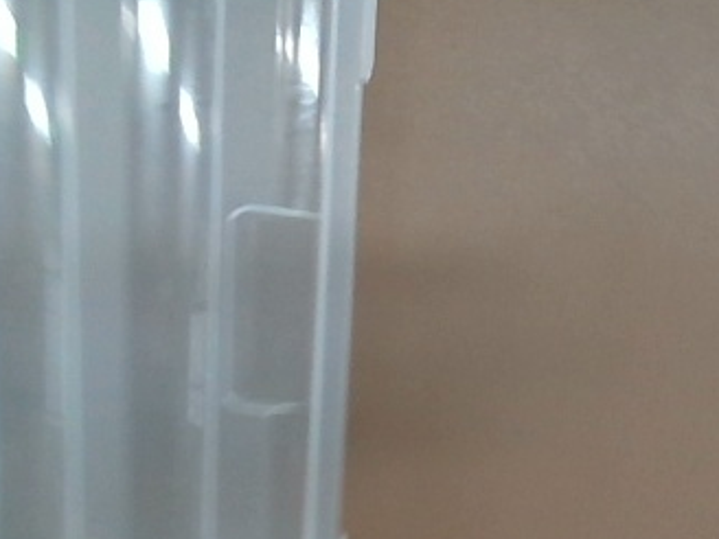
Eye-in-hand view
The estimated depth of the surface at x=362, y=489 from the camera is 21.0 in.
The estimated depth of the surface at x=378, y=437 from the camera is 20.8 in.
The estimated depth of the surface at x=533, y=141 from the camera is 19.5 in.
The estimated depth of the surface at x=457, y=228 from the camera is 20.0 in.
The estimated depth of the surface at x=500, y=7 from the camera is 19.2 in.
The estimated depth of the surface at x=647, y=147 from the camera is 19.2 in.
